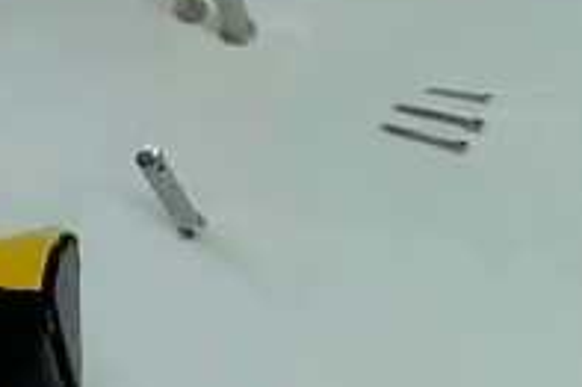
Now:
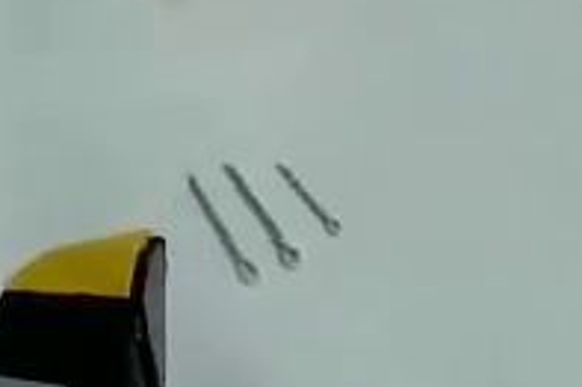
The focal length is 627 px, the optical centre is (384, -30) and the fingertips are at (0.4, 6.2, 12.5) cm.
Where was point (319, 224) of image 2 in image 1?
[476, 102]
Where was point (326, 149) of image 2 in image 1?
[444, 66]
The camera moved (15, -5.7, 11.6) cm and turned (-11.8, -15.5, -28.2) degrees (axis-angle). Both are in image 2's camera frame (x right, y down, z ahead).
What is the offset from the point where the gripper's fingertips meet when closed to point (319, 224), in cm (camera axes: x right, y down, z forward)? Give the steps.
Same point in image 1: (476, 102)
Lens distortion: large, but it mostly cancels out here
Corrected for the turn = (476, 102) rotated by (11.8, 15.5, 28.2) degrees = (602, 50)
Parallax in x = 602 - 319 = 283 px
Pixels from centre = 602 - 384 = 218 px
Depth = (focal length * move right - pixels from centre * move ahead) / parallax = (627 * 15 - 218 * 11.6) / 283 = (9405 - 2528.8) / 283 = 6876.2 / 283 = 24.3 cm
Right of the camera ~ -2.7 cm
Down from the camera ~ 10.5 cm
Offset = (right, down, depth) - fingertips = (-2.7, 10.5, 24.3) - (0.4, 6.2, 12.5) = (-3.1, 4.3, 11.8) cm
Would the fingertips close on that exact spot? no
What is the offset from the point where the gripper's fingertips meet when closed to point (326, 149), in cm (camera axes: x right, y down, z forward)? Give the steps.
Same point in image 1: (444, 66)
Lens distortion: small
Corrected for the turn = (444, 66) rotated by (11.8, 15.5, 28.2) degrees = (591, 2)
Parallax in x = 591 - 326 = 265 px
Pixels from centre = 591 - 384 = 207 px
Depth = (focal length * move right - pixels from centre * move ahead) / parallax = (627 * 15 - 207 * 11.6) / 265 = (9405 - 2401.2) / 265 = 7003.8 / 265 = 26.4 cm
Right of the camera ~ -2.5 cm
Down from the camera ~ 7.8 cm
Offset = (right, down, depth) - fingertips = (-2.5, 7.8, 26.4) - (0.4, 6.2, 12.5) = (-2.9, 1.6, 13.9) cm
Would the fingertips close on that exact spot? no
